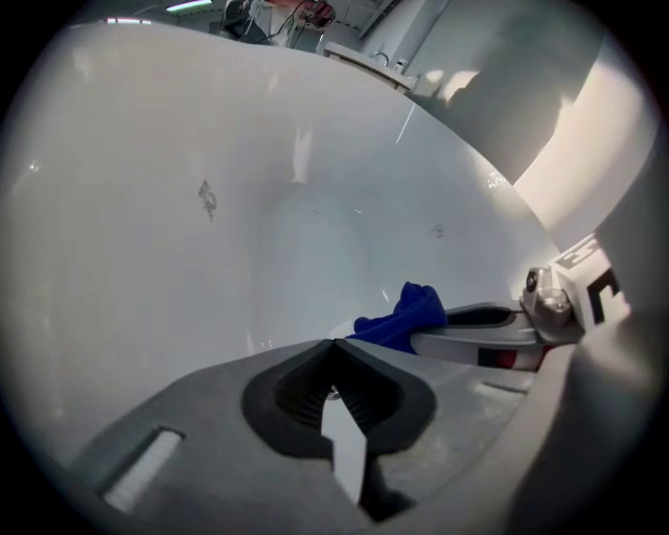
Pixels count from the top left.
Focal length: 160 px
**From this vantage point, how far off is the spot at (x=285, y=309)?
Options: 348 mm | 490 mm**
348 mm

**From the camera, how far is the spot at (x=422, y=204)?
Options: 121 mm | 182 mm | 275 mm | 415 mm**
415 mm

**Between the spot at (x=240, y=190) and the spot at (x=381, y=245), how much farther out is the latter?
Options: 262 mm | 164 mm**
164 mm

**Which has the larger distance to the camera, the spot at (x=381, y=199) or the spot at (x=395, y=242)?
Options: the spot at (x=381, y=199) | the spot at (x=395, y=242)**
the spot at (x=381, y=199)

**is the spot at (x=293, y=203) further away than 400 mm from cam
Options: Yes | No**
Yes

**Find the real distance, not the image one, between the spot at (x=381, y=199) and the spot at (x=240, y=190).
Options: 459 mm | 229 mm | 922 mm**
459 mm

